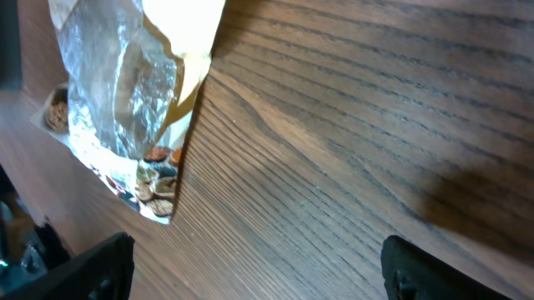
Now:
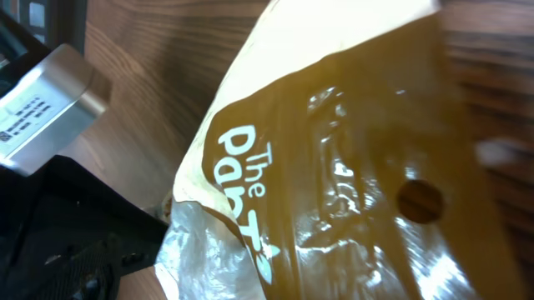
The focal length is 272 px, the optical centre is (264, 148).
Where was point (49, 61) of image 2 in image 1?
out of view
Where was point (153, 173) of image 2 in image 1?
hidden
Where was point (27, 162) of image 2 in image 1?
out of view
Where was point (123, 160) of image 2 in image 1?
hidden
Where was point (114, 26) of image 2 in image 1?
out of view
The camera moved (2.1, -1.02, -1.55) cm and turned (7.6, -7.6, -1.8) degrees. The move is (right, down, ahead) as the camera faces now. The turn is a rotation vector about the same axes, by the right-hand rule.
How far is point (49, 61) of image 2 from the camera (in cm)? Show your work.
In image 1: out of view, so can't triangulate
Depth ≈ 9.3 cm
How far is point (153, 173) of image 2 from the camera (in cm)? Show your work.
In image 1: hidden, so can't triangulate
Depth ≈ 25.3 cm
